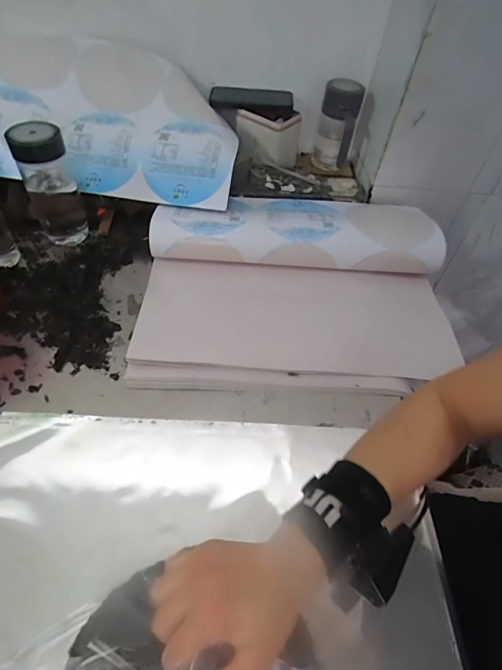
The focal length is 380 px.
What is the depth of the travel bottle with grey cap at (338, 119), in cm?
82.4
